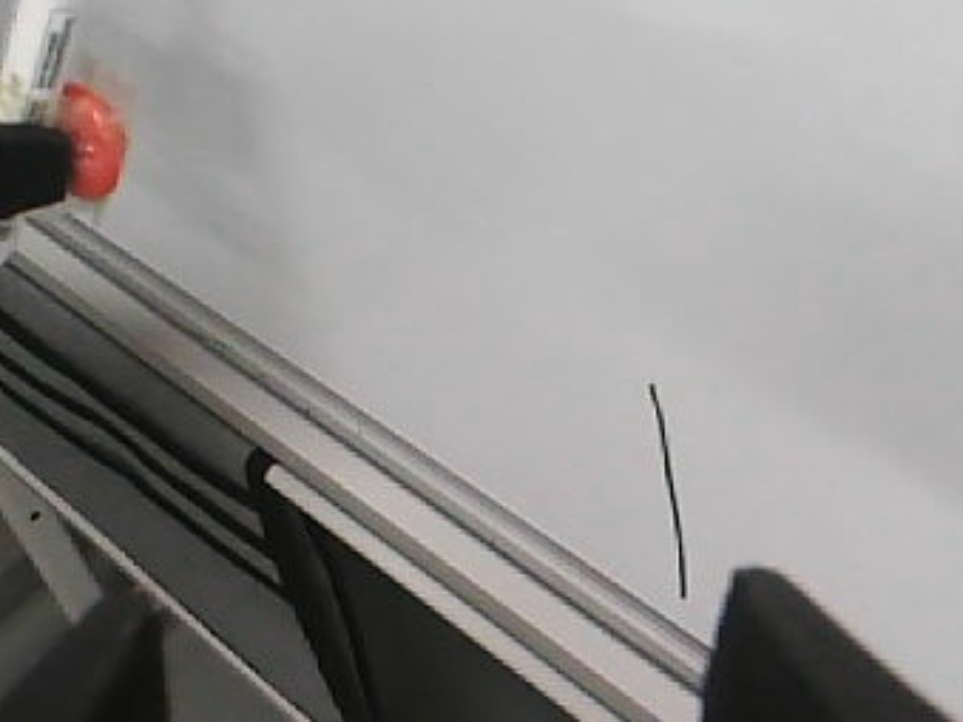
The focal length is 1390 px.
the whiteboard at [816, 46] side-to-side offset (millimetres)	right by 61
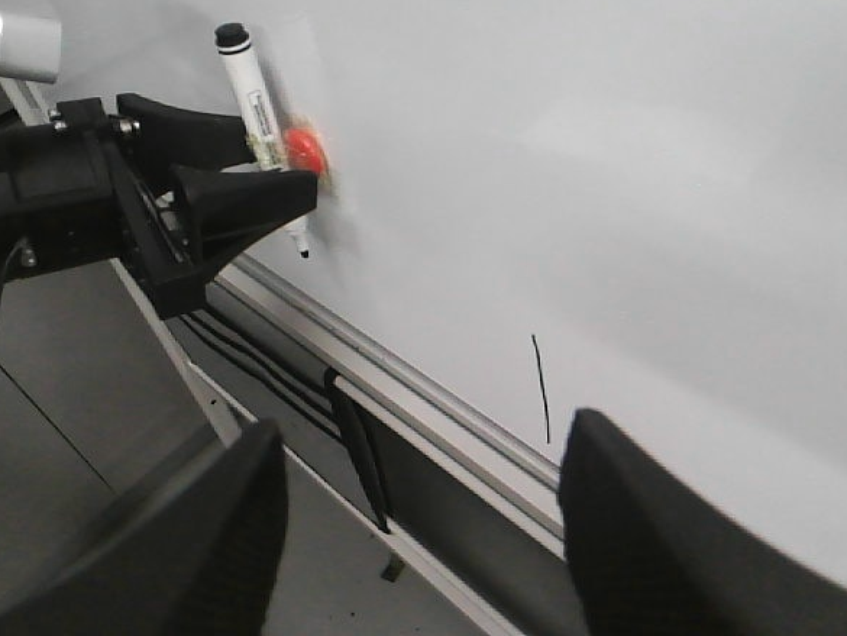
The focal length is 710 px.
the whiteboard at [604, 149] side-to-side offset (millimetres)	right by 58
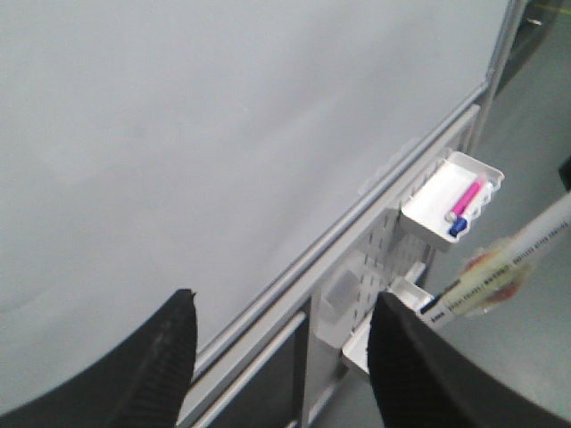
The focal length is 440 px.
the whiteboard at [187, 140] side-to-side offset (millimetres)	left by 46
